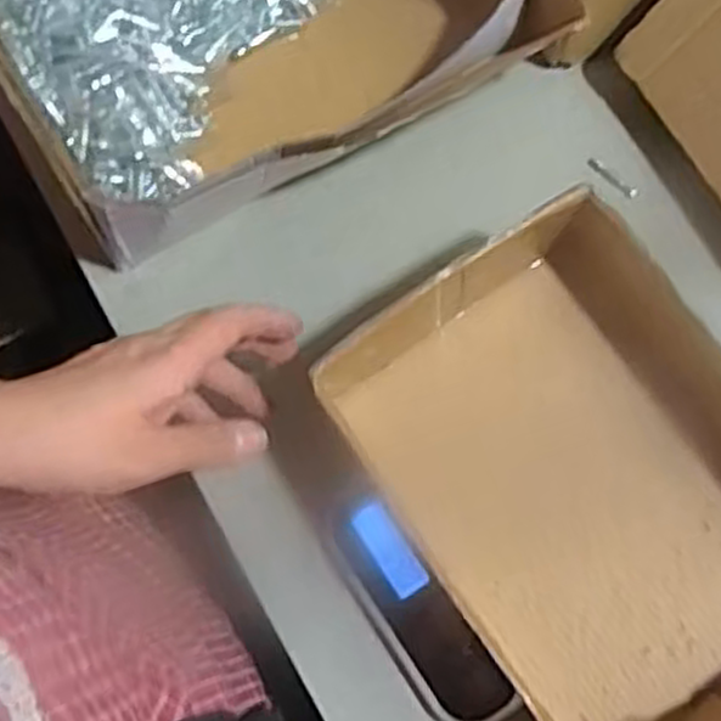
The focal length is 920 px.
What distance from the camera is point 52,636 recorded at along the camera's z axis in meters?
0.33

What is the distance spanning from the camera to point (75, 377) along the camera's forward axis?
39.8 centimetres

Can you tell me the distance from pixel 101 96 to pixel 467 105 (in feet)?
0.72

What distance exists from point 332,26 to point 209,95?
9.3 cm

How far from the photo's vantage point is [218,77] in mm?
574

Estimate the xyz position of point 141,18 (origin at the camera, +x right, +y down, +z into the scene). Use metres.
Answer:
(-0.126, -0.197, 0.529)

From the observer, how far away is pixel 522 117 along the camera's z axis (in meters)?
0.57

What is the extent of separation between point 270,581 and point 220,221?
21.8 cm

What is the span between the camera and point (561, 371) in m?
0.51

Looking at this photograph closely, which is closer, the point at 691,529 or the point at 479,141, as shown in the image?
the point at 691,529

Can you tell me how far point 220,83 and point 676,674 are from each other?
1.404 ft

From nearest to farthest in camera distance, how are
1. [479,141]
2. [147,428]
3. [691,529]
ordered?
1. [147,428]
2. [691,529]
3. [479,141]

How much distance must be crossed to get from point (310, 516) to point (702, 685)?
0.724 ft

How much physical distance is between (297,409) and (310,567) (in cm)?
9.1

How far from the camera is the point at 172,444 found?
1.329ft

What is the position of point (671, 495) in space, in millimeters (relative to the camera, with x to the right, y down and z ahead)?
(166, 72, 491)

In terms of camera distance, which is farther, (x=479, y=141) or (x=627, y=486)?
(x=479, y=141)

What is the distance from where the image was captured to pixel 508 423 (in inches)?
19.90

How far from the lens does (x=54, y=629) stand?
0.33 metres

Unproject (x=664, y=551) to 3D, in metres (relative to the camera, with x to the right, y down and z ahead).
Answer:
(0.160, 0.100, 0.485)

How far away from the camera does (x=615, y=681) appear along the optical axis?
18.46 inches

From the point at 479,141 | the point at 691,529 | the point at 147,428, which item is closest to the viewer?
the point at 147,428
